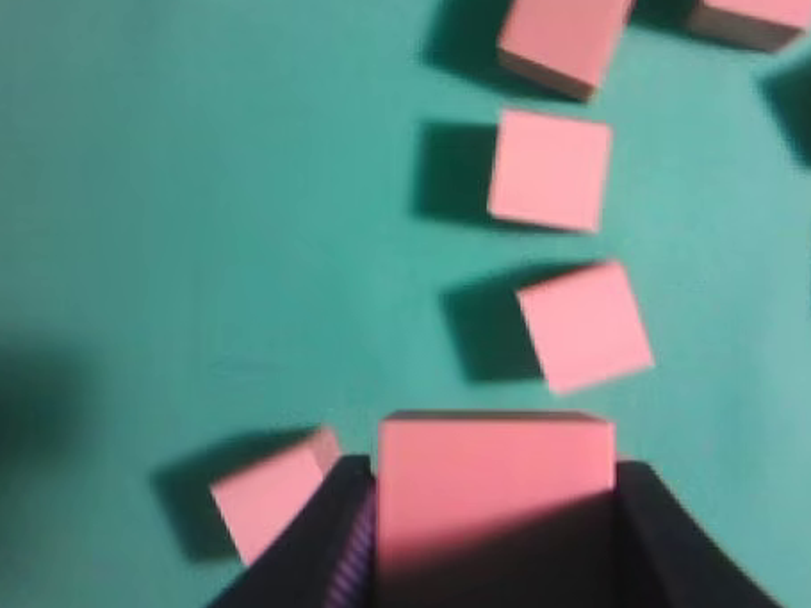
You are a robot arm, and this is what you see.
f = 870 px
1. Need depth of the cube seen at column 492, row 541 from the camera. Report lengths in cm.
10.9
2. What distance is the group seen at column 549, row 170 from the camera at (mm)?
245
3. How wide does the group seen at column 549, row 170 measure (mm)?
31
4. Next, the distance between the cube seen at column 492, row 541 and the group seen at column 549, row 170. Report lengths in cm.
15.0
